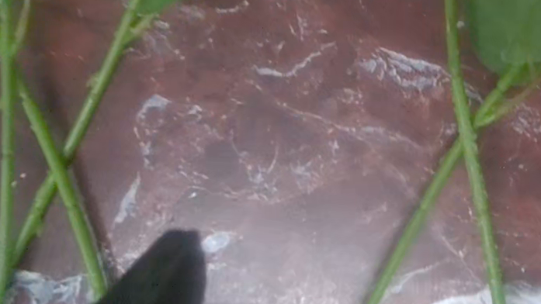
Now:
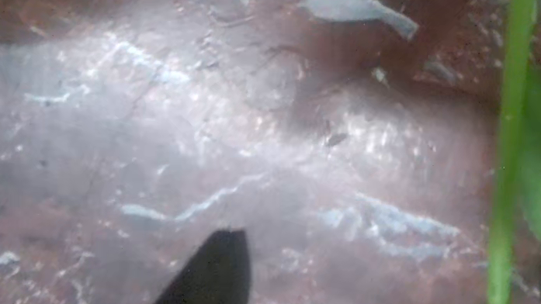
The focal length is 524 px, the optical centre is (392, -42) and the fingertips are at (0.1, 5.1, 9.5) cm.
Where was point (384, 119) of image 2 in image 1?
[394, 5]
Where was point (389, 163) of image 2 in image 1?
[398, 29]
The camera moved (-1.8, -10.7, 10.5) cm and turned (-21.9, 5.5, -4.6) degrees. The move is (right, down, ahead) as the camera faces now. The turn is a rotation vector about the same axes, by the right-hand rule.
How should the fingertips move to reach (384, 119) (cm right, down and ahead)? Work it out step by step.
Same point in image 1: (394, 5)
Lens distortion: small
Without the rotation = (394, 5) rotated by (21.9, -5.5, 4.6) degrees = (346, -202)
Disparity in y = -202 - 119 = -321 px
Pixels from centre = -202 - (-42) = -160 px
Depth = (focal length * move down - pixels from centre * move ahead) / disparity = (524 * (-10.7) - (-160) * 10.5) / (-321) = (-5606.8 - (-1680)) / (-321) = -3926.8 / (-321) = 12.2 cm
Right of the camera ~ -0.2 cm
Down from the camera ~ 3.5 cm
From the fingertips = (right, down, depth) - fingertips = (-0.2, 3.5, 12.2) - (0.1, 5.1, 9.5) = (-0.3, -1.6, 2.7) cm
Would the fingertips close on that exact spot? no
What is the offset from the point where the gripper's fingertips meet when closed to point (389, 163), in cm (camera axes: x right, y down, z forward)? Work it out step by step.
Same point in image 1: (398, 29)
Lens distortion: small
Without the rotation = (398, 29) rotated by (21.9, -5.5, 4.6) degrees = (349, -176)
Disparity in y = -176 - 163 = -339 px
Pixels from centre = -176 - (-42) = -134 px
Depth = (focal length * move down - pixels from centre * move ahead) / disparity = (524 * (-10.7) - (-134) * 10.5) / (-339) = (-5606.8 - (-1407)) / (-339) = -4199.8 / (-339) = 12.4 cm
Right of the camera ~ -0.1 cm
Down from the camera ~ 4.5 cm
From the fingertips = (right, down, depth) - fingertips = (-0.1, 4.5, 12.4) - (0.1, 5.1, 9.5) = (-0.2, -0.6, 2.9) cm
Would the fingertips close on that exact spot? no
